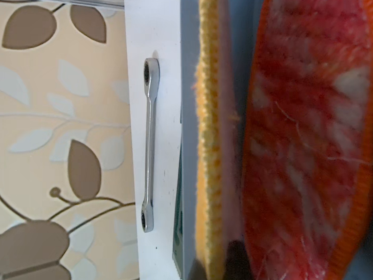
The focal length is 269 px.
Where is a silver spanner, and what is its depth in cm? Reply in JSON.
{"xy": [149, 144], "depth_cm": 33.7}
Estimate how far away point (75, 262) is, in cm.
49.2
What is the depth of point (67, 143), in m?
0.499
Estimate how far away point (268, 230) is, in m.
0.127
